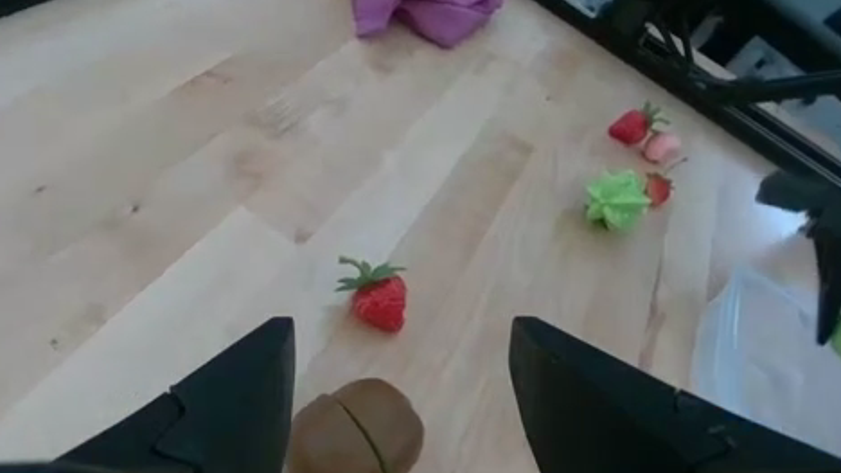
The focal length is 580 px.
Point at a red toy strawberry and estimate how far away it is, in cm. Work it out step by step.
Pixel: (380, 286)
Endpoints: (368, 322), (374, 267)
Span in pixels = √((374 - 368)² + (322 - 267)²) = 55 px
Real span ≈ 3.2 cm
Depth = focal length · real span / span in pixels = 580 · 3.2 / 55 = 33.7 cm
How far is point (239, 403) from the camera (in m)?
0.071
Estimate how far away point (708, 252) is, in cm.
52.9
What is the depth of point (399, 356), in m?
0.341
